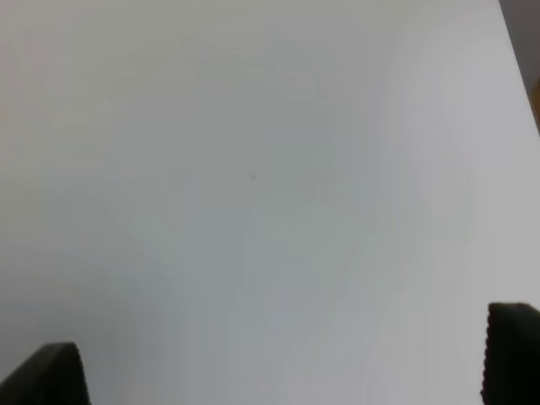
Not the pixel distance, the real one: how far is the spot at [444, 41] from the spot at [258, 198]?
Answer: 205 mm
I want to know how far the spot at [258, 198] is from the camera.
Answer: 449 mm
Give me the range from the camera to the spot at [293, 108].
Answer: 484 mm
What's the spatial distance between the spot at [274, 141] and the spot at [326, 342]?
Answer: 146 mm
